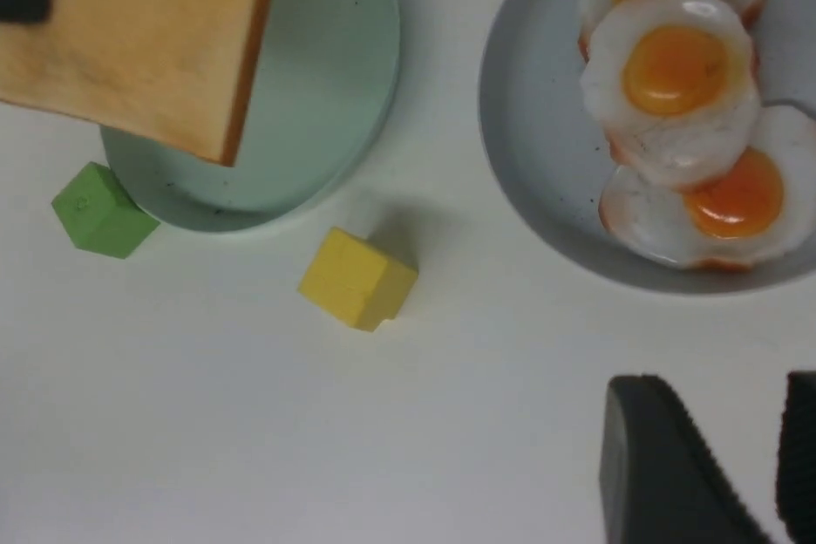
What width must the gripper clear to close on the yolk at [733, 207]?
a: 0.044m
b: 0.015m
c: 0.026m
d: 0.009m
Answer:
c
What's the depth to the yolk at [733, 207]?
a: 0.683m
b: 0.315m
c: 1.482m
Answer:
b
